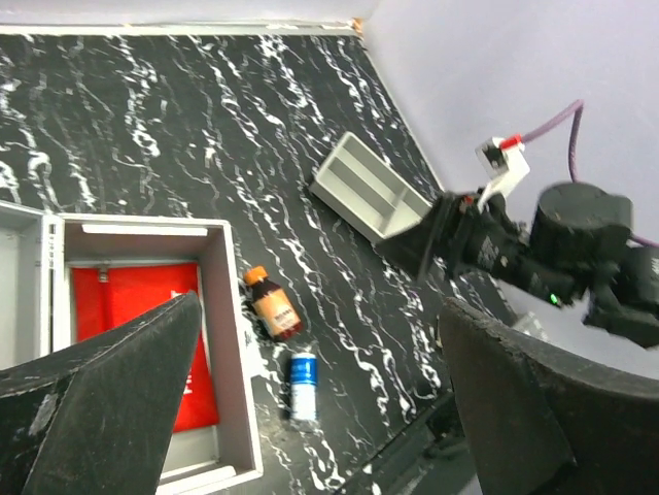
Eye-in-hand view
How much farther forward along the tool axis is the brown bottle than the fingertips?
0.197m forward.
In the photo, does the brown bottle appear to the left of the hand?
yes
